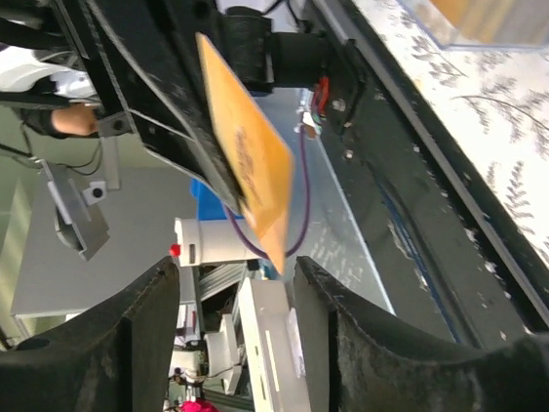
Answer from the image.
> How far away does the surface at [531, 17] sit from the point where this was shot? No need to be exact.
23 centimeters
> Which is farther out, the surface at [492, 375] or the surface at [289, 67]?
The surface at [289, 67]
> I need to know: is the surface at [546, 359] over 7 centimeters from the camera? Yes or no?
No
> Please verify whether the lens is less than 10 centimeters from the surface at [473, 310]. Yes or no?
No
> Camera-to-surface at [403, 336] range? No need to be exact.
8 centimeters
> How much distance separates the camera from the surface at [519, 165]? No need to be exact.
26 centimeters
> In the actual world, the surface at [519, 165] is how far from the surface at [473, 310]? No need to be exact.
10 centimeters
